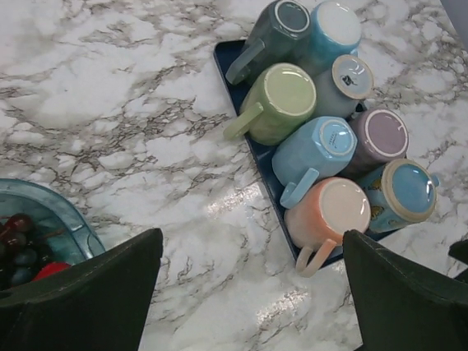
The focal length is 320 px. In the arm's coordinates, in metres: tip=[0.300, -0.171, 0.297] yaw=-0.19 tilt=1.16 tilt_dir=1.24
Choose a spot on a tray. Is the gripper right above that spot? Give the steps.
Tray: pixel (227, 52)
Going straight down, the gripper lands at: (189, 266)
Offset right in the picture ≈ 0.034 m
Offset up in the picture ≈ 0.317 m
Picture right, in the arm's axes = (cos(yaw), sin(yaw)) = (cos(-0.19), sin(-0.19)) = (0.982, -0.189)
Picture up, in the arm's axes = (-sin(yaw), cos(yaw)) = (0.189, 0.982)
Move = offset right × picture right + offset up × picture up = 0.034 × (0.982, -0.189) + 0.317 × (0.189, 0.982) = (0.093, 0.305) m
New position = tip + move = (0.300, -0.171) + (0.093, 0.305) = (0.393, 0.134) m
Distance to move = √(0.093² + 0.305²) = 0.319 m
Lined up (within 0.02 m)? 0.319 ≥ 0.02, so no
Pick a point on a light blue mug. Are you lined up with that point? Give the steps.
Light blue mug: pixel (318, 150)
Going straight down, the gripper lands at: (189, 266)
Offset right in the picture ≈ 0.129 m
Offset up in the picture ≈ 0.130 m
Picture right, in the arm's axes = (cos(yaw), sin(yaw)) = (cos(-0.19), sin(-0.19)) = (0.982, -0.189)
Picture up, in the arm's axes = (-sin(yaw), cos(yaw)) = (0.189, 0.982)
Move = offset right × picture right + offset up × picture up = 0.129 × (0.982, -0.189) + 0.130 × (0.189, 0.982) = (0.151, 0.103) m
New position = tip + move = (0.300, -0.171) + (0.151, 0.103) = (0.451, -0.068) m
Distance to move = √(0.151² + 0.103²) = 0.183 m
Lined up (within 0.02 m)? 0.183 ≥ 0.02, so no
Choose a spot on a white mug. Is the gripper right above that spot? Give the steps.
White mug: pixel (344, 85)
Going straight down, the gripper lands at: (189, 266)
Offset right in the picture ≈ 0.179 m
Offset up in the picture ≈ 0.238 m
Picture right, in the arm's axes = (cos(yaw), sin(yaw)) = (cos(-0.19), sin(-0.19)) = (0.982, -0.189)
Picture up, in the arm's axes = (-sin(yaw), cos(yaw)) = (0.189, 0.982)
Move = offset right × picture right + offset up × picture up = 0.179 × (0.982, -0.189) + 0.238 × (0.189, 0.982) = (0.221, 0.200) m
New position = tip + move = (0.300, -0.171) + (0.221, 0.200) = (0.521, 0.029) m
Distance to move = √(0.221² + 0.200²) = 0.298 m
Lined up (within 0.02 m)? 0.298 ≥ 0.02, so no
